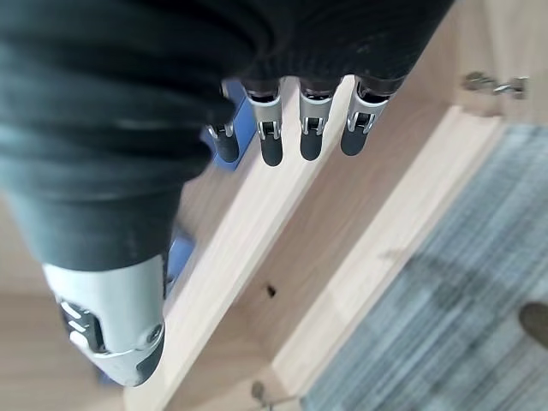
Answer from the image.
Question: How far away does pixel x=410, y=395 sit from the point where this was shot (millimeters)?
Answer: 552 millimeters, roughly.

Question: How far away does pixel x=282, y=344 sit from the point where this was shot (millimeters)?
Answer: 702 millimeters, roughly.

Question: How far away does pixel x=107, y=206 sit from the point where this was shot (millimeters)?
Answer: 54 millimeters, roughly.

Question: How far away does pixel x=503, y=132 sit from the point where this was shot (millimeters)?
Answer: 541 millimeters, roughly.

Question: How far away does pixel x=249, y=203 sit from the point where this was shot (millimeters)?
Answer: 371 millimeters, roughly.

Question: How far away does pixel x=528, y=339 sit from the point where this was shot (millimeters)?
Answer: 459 millimeters, roughly.

